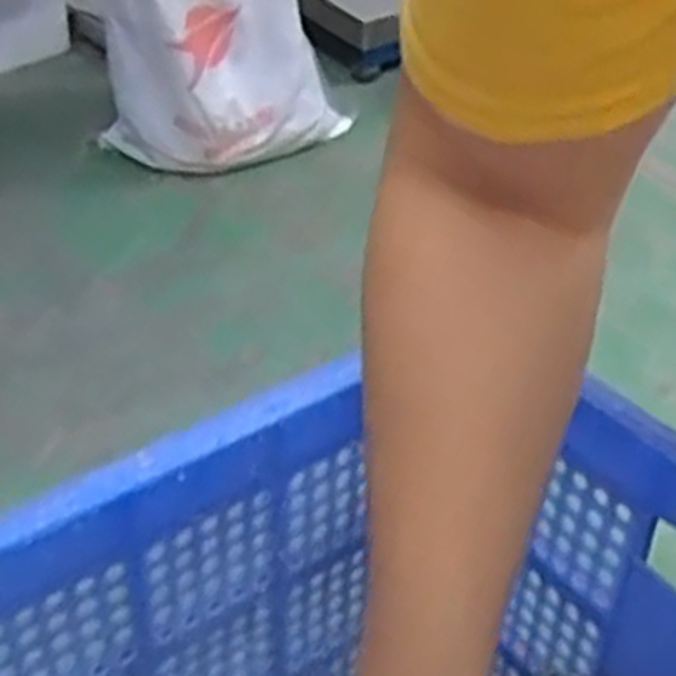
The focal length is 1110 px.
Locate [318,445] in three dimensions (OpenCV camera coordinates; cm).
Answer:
(-0.8, 4.7, 49.3)

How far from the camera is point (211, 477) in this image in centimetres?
46.5

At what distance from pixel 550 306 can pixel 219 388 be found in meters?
0.967

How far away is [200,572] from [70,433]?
79.6 cm

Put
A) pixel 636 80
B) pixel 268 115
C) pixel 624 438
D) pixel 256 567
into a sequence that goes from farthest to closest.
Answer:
pixel 268 115 > pixel 256 567 > pixel 624 438 > pixel 636 80

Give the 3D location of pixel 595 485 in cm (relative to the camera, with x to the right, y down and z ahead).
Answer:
(11.4, 6.5, 49.3)

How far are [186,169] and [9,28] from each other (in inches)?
13.37

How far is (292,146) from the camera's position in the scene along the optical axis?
158.5 centimetres

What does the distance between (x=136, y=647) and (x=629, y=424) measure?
0.776ft

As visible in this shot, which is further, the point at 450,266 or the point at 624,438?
the point at 624,438

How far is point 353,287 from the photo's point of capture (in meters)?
1.410

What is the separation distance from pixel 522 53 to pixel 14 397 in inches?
43.26

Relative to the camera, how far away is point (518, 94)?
305mm

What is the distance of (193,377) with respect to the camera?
1.335 meters

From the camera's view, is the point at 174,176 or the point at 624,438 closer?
the point at 624,438

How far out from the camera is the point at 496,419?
1.218ft

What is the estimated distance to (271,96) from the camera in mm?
1515

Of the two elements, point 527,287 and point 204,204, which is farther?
point 204,204

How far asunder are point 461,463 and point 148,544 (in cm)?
15.8

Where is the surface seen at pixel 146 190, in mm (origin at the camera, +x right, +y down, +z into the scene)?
(-266, -206, 1541)

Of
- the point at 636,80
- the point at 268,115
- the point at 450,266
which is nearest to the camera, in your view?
the point at 636,80

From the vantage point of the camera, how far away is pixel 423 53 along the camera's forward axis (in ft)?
1.037

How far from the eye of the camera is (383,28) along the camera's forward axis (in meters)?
1.666
